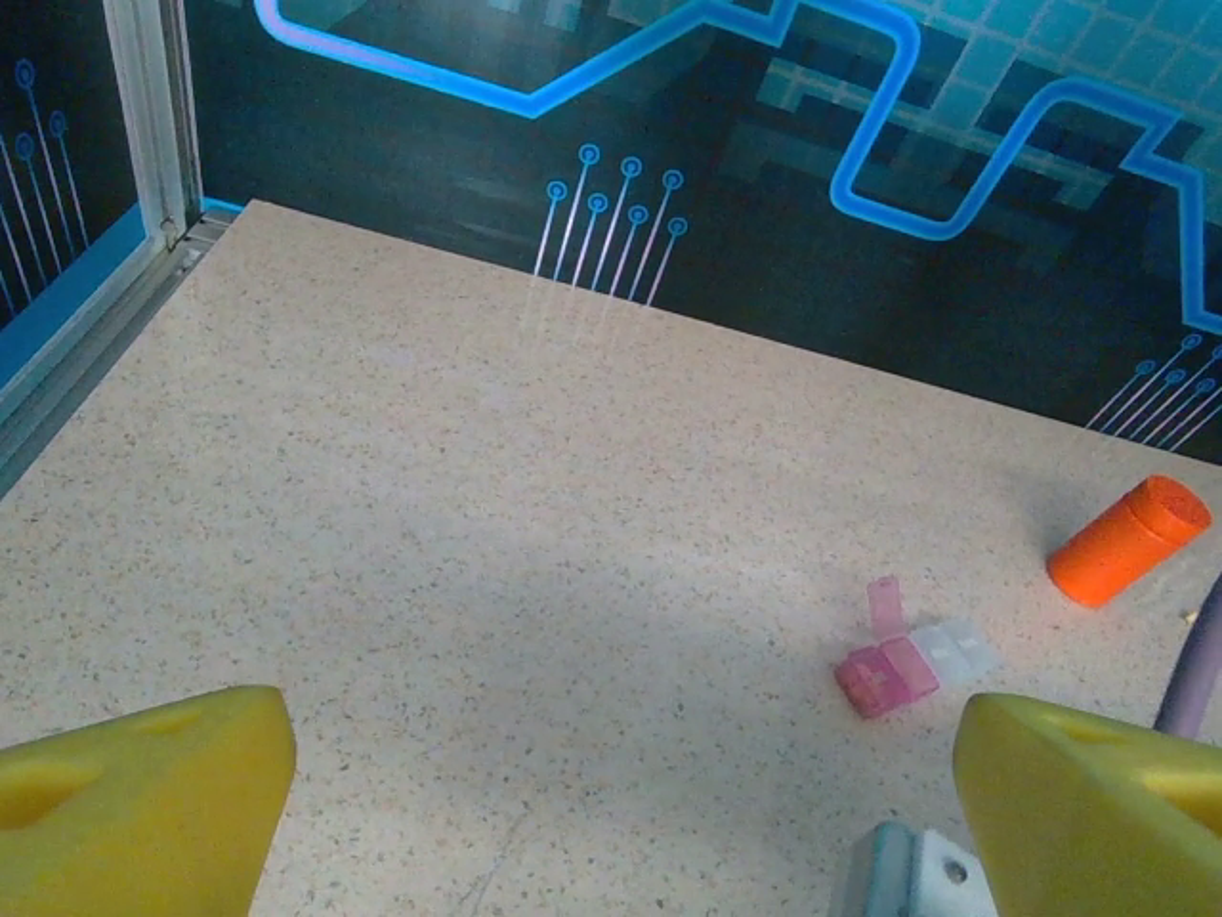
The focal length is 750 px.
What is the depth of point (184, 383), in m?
0.49
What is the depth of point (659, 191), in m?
0.64
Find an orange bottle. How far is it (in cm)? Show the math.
Location: (1159, 514)
Edges: (1062, 589), (1190, 493)
Span in pixels = √((1190 − 1062)² + (589 − 493)²) = 160 px
Actual span ≈ 11.5 cm
Distance = focal length × actual span / span in pixels = 750 × 11.5 / 160 = 53.9 cm
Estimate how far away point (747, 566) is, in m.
0.53
